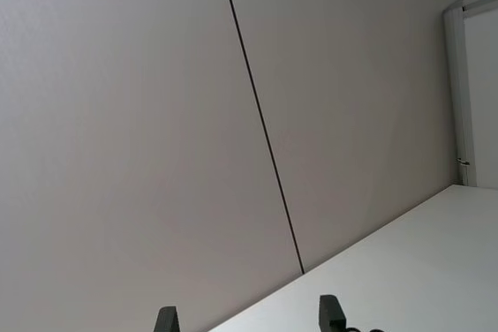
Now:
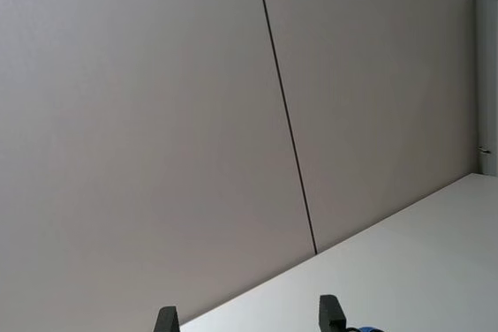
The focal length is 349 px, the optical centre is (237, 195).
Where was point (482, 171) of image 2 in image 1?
[463, 182]
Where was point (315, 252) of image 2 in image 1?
[302, 272]
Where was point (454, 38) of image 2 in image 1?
[427, 55]
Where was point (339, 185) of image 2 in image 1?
[324, 203]
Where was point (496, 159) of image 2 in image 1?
[475, 170]
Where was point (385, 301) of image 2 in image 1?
[374, 319]
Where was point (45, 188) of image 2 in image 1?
[24, 221]
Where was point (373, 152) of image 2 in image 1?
[356, 168]
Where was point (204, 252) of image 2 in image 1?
[190, 277]
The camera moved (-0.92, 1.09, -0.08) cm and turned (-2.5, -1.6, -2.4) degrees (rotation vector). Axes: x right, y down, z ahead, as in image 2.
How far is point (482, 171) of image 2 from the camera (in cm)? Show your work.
In image 1: (463, 182)
Lens distortion: small
Corrected for the turn = (463, 182) rotated by (2.5, 1.6, 2.4) degrees = (478, 176)
Disparity in y = 176 - 171 = 5 px, too small to triangulate
Estimated depth ≈ 73.9 cm
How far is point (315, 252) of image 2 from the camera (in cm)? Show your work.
In image 1: (302, 272)
Lens distortion: small
Corrected for the turn = (302, 272) rotated by (2.5, 1.6, 2.4) degrees = (309, 259)
Disparity in y = 259 - 252 = 7 px, too small to triangulate
Estimated depth ≈ 61.3 cm
